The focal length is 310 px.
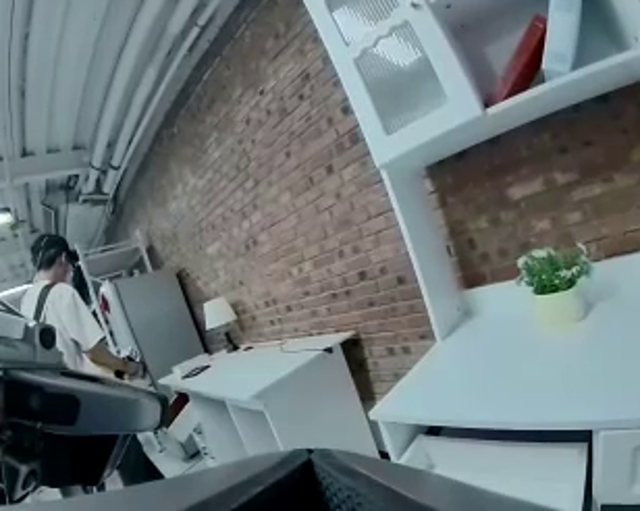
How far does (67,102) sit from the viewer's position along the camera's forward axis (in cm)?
194.6

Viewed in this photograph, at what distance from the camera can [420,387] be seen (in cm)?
60.0

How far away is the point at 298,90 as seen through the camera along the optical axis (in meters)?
1.36

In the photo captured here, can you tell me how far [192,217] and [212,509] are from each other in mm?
2343

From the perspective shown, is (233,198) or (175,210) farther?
(175,210)

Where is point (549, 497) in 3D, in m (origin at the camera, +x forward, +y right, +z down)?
(0.372, 0.406, 0.405)

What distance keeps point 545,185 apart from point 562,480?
0.79 meters

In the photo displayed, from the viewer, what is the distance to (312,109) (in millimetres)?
1333

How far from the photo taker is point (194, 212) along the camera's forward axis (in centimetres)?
215.7

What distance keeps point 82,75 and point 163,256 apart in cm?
162.7

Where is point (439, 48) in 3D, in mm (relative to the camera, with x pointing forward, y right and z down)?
(662, 278, -494)

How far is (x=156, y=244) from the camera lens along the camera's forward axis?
2.75m

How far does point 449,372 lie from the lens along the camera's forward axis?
618 millimetres

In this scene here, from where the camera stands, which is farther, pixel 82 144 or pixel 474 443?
pixel 82 144

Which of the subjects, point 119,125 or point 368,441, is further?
point 119,125

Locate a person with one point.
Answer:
(65, 325)

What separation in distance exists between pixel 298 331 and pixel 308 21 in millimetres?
1525

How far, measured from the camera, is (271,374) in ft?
3.76
